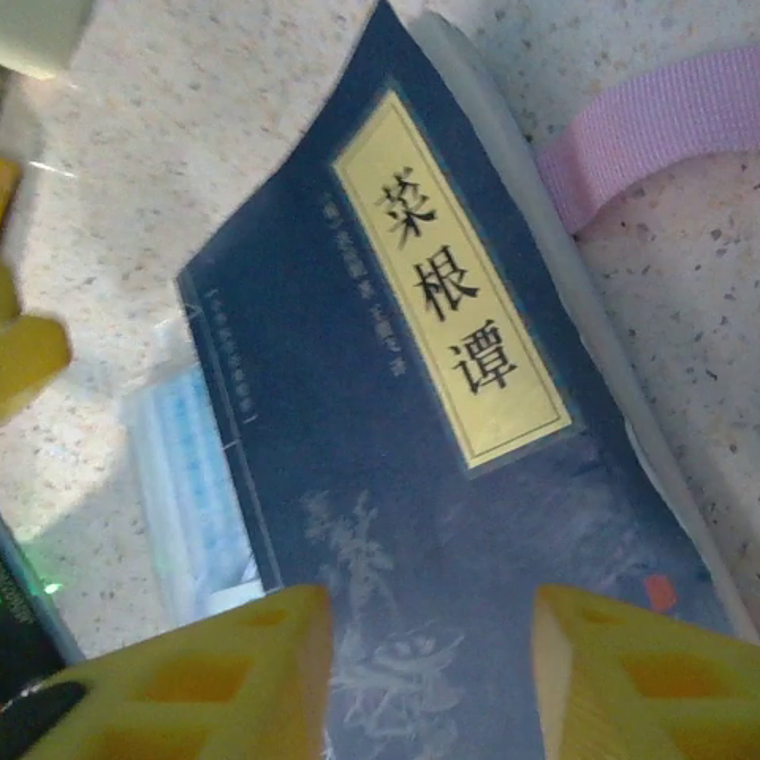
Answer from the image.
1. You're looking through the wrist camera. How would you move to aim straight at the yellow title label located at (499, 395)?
1.7 cm to the right, then 0.4 cm up
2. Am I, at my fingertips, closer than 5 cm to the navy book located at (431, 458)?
No
